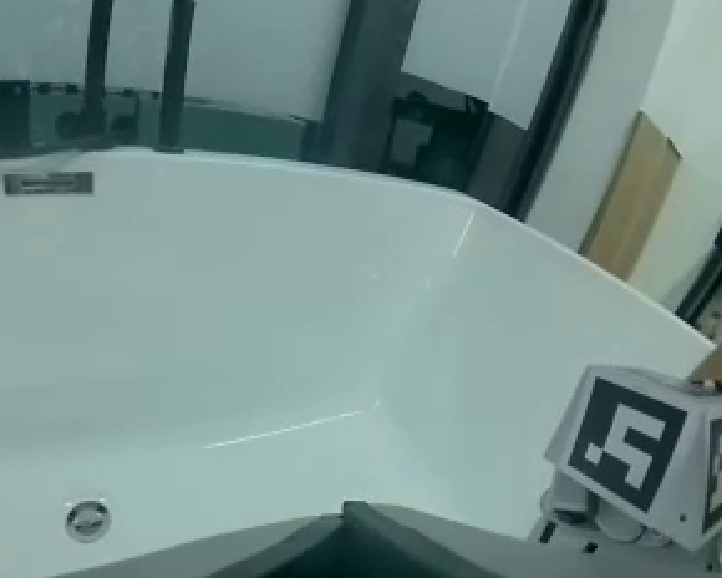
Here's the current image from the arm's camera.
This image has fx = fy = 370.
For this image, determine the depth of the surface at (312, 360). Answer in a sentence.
The estimated depth of the surface at (312, 360) from the camera is 58.7 centimeters.
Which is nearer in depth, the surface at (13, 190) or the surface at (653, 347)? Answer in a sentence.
Between the surface at (13, 190) and the surface at (653, 347), the one that comes first in depth is the surface at (13, 190).
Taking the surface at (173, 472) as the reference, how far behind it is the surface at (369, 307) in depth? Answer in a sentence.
Compared with the surface at (173, 472), the surface at (369, 307) is farther from the lens by 14.0 centimeters.
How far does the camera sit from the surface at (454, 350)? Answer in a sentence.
The camera is separated from the surface at (454, 350) by 60.0 centimeters.
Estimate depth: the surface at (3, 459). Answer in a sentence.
Seen from the camera, the surface at (3, 459) lies at a depth of 35.4 centimeters.
